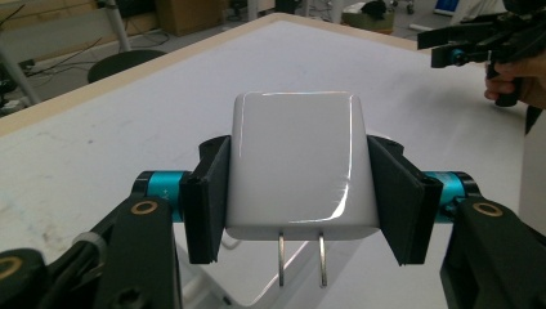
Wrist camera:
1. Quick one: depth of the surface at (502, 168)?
0.305 metres
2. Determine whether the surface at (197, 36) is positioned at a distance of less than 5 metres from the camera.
yes
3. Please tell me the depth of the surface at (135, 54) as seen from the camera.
1.039 metres
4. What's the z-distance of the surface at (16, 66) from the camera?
1.385 metres
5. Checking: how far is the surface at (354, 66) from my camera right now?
0.493 metres
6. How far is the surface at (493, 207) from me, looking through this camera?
0.069 metres
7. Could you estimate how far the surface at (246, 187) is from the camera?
0.094 metres
